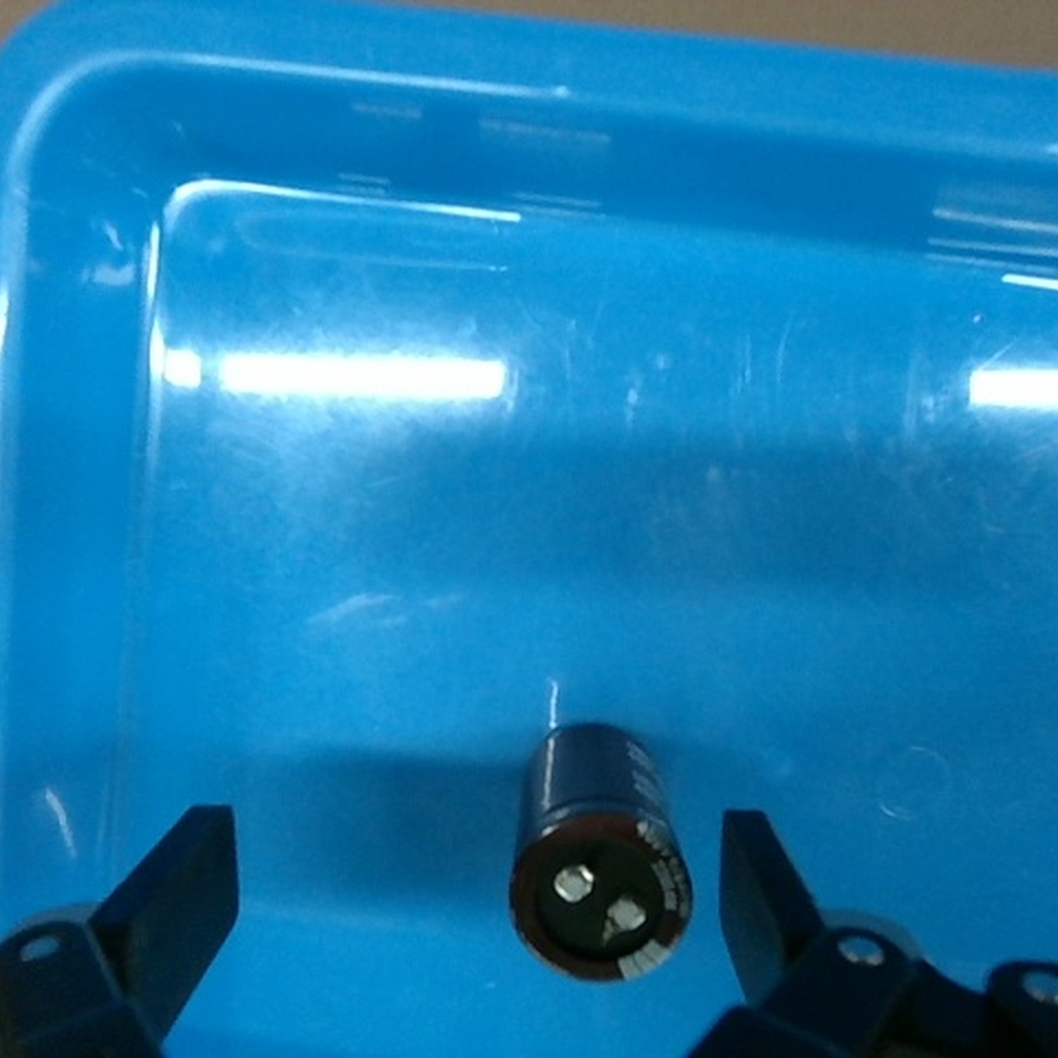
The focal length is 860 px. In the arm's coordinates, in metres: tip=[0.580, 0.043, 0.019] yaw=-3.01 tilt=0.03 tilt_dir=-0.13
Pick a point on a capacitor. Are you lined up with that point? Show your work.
Capacitor: at (598, 849)
Where the gripper would land: (488, 814)
Error right in the image ≈ 0.023 m
Error up in the image ≈ 0.013 m (measured in the arm's xy plane; from this camera angle, the point appears below the landing spot)
Image right, in the arm's axes = (cos(yaw), sin(yaw)) = (cos(-3.01), sin(-3.01)) = (-0.991, -0.131)
Image up, in the arm's axes = (-sin(yaw), cos(yaw)) = (0.131, -0.991)
Move = error right · image right + error up · image up = 0.023 · (-0.991, -0.131) + 0.013 · (0.131, -0.991) = (-0.021, -0.016) m
Target = tip + move = (0.580, 0.043) + (-0.021, -0.016) = (0.559, 0.027) m
Distance to move = √((-0.021)² + (-0.016)²) = 0.026 m
Lined up (within 0.02 m)? 0.026 ≥ 0.02, so no
